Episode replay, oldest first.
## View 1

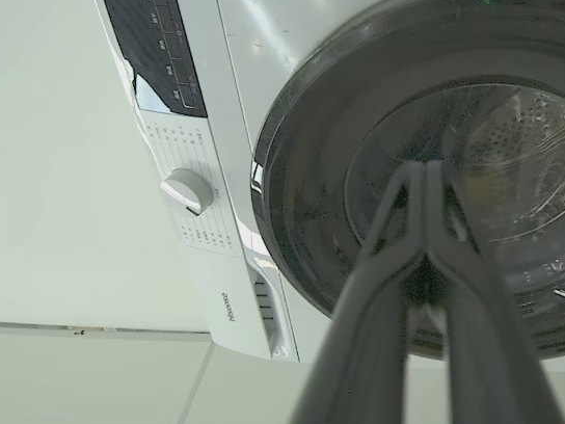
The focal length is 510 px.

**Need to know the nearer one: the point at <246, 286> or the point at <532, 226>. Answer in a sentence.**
The point at <246, 286> and the point at <532, 226> differ in depth, and the closer of them is the point at <532, 226>.

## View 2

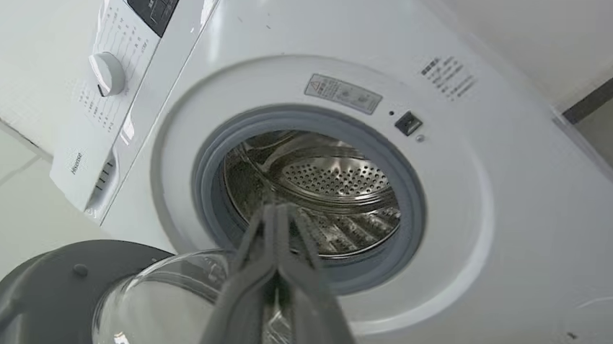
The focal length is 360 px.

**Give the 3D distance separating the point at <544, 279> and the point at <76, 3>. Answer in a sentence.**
The distance of the point at <544, 279> from the point at <76, 3> is about 129.8 cm.

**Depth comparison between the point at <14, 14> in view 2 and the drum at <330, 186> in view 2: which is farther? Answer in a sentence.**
Of the point at <14, 14> in view 2 and the drum at <330, 186> in view 2, the camera is farther from the point at <14, 14> in view 2.

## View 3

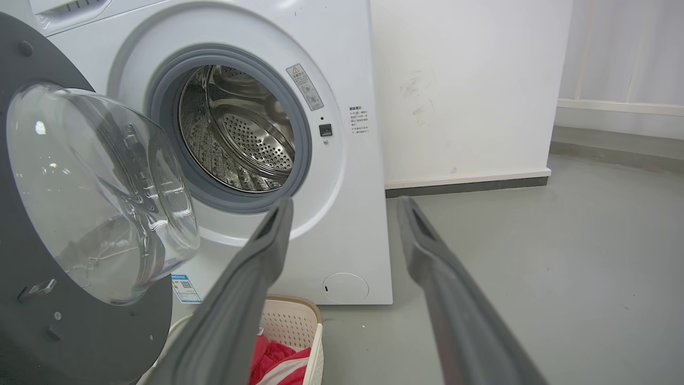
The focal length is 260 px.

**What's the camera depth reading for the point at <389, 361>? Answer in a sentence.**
The camera sees the point at <389, 361> at a depth of 57.1 cm.

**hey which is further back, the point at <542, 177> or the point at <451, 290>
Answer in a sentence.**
Between the point at <451, 290> and the point at <542, 177>, the one that lies farther from the camera is the point at <542, 177>.

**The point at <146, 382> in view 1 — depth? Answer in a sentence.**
The range from the camera to the point at <146, 382> in view 1 is 161.4 cm.

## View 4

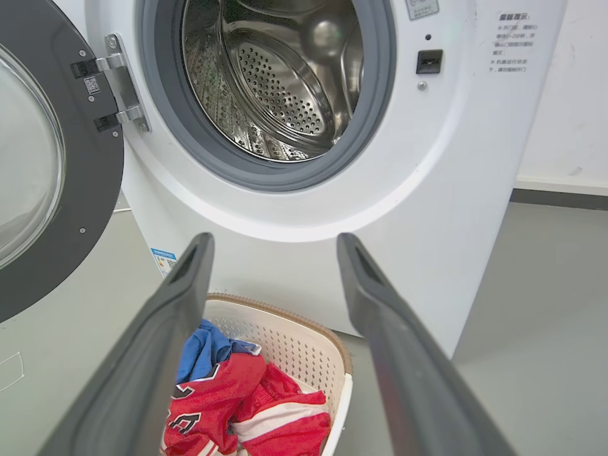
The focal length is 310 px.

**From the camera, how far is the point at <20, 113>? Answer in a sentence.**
The distance from the camera to the point at <20, 113> is 34.4 cm.

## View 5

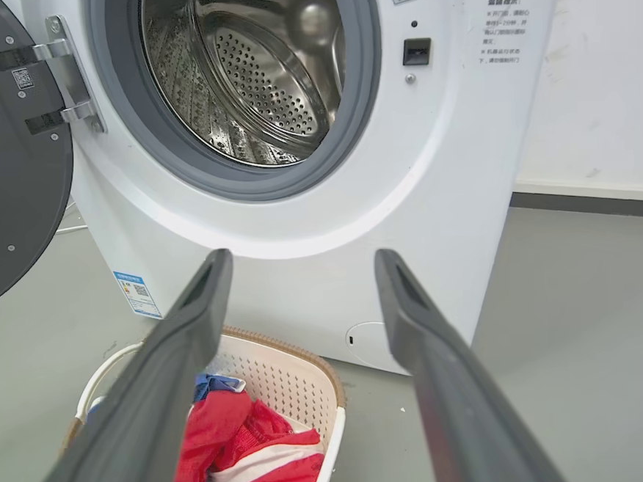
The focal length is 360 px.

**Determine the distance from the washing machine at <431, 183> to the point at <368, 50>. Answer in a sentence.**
The actual distance between the washing machine at <431, 183> and the point at <368, 50> is close to 13.9 cm.

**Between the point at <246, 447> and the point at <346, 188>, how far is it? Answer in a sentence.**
The vector from the point at <346, 188> to the point at <246, 447> has a length of 35.4 cm.

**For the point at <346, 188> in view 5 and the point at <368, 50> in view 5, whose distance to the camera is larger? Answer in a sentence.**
Depth comparison of the point at <346, 188> in view 5 and the point at <368, 50> in view 5: the farther is the point at <346, 188> in view 5.

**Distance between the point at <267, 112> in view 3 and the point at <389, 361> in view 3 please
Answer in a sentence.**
A string stretched from the point at <267, 112> in view 3 to the point at <389, 361> in view 3 would measure 77.2 cm.

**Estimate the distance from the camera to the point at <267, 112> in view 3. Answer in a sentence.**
The picture puts the point at <267, 112> in view 3 at a depth of 86.0 cm.

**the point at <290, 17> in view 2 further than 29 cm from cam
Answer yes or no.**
Yes

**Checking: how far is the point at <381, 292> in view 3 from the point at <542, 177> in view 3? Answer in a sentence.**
The distance from the point at <381, 292> in view 3 to the point at <542, 177> in view 3 is 89.7 cm.

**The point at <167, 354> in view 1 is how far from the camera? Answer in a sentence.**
Looking through the camera, the point at <167, 354> in view 1 is about 169.8 cm away.

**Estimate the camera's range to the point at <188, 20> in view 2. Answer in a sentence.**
The range from the camera to the point at <188, 20> in view 2 is 39.1 cm.

